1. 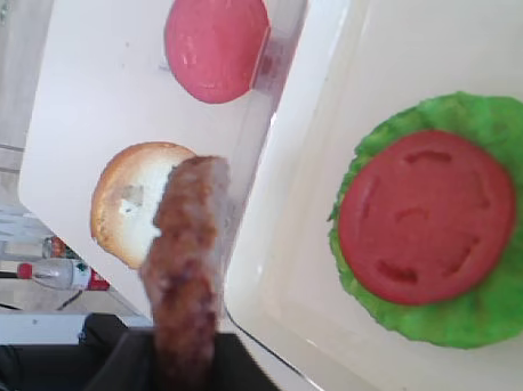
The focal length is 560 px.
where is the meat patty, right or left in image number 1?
Left.
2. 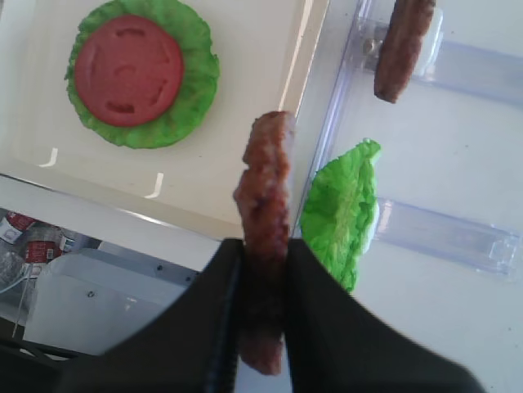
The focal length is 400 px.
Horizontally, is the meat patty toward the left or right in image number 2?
Right.
